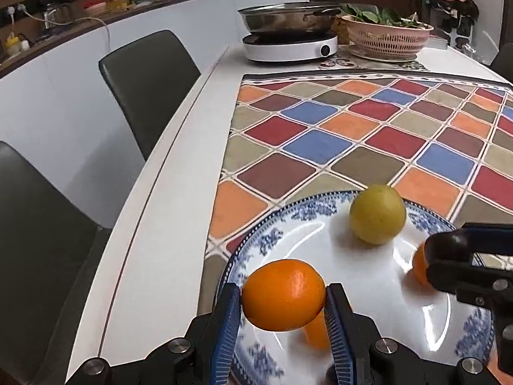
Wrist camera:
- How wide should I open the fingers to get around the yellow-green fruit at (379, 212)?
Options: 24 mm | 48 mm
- 48 mm
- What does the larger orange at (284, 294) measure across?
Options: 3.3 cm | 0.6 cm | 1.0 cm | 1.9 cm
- 3.3 cm
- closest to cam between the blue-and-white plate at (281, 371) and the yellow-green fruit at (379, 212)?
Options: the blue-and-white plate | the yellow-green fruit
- the blue-and-white plate
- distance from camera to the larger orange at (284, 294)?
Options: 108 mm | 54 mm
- 108 mm
